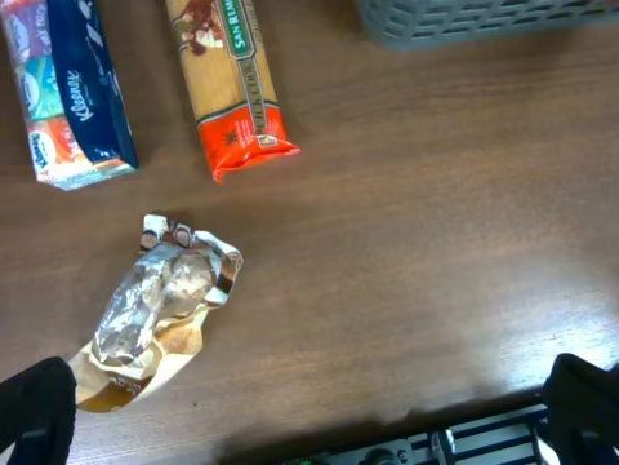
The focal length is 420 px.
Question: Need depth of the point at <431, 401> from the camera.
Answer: 16.5 in

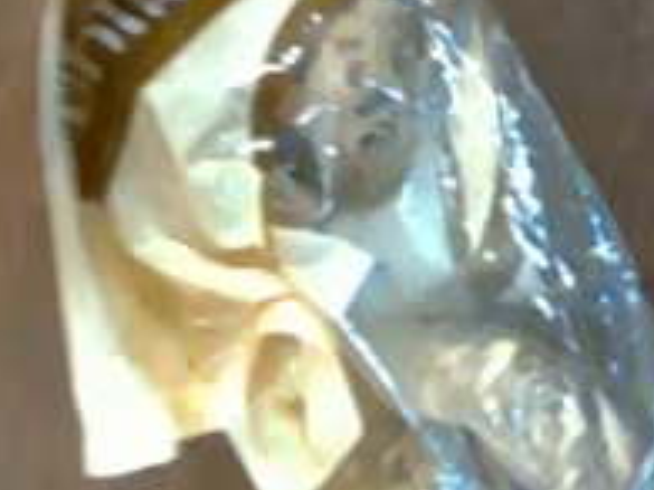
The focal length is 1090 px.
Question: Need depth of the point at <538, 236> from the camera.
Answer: 7.2 in

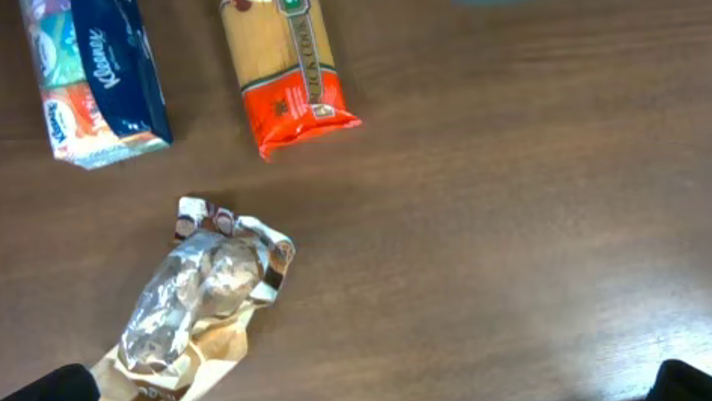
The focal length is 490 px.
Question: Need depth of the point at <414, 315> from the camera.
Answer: 16.5 in

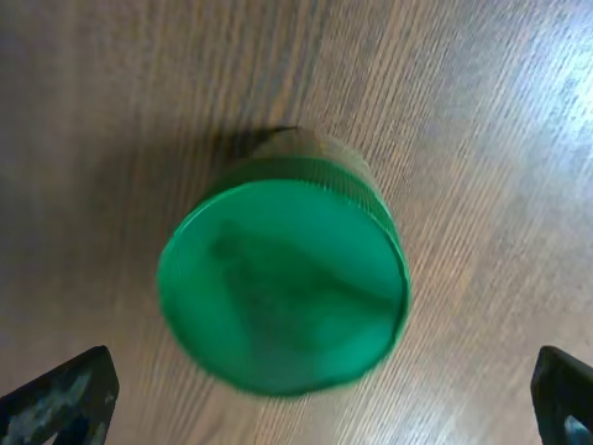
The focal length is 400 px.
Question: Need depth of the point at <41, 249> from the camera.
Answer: 7.9 in

